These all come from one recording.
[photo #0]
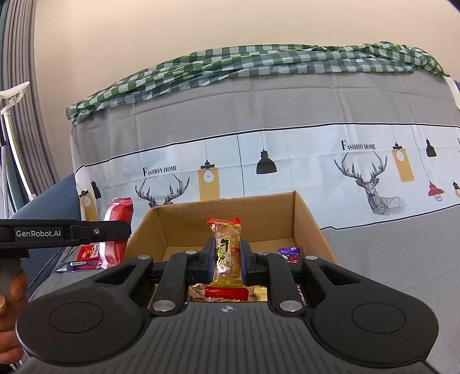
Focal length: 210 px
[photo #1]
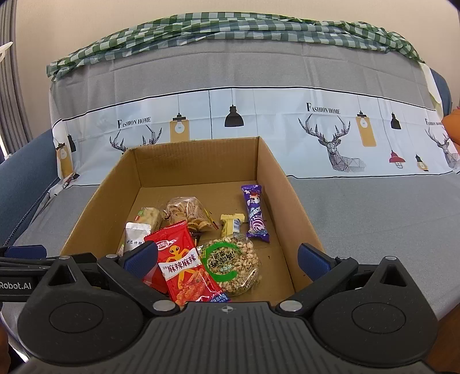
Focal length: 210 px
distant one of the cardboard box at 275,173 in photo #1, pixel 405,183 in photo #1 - pixel 405,183 in photo #1
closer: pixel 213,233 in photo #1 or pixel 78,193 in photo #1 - pixel 213,233 in photo #1
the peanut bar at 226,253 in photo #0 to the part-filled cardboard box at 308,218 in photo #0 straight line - 21 centimetres
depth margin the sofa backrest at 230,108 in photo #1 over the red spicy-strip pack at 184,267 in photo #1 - 36 centimetres
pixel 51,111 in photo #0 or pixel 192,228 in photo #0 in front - pixel 192,228 in photo #0
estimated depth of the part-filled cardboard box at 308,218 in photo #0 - 30 centimetres
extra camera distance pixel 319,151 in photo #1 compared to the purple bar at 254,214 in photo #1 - 24 centimetres
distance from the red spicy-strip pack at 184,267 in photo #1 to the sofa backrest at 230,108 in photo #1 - 50 centimetres
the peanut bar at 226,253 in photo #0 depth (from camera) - 13 centimetres
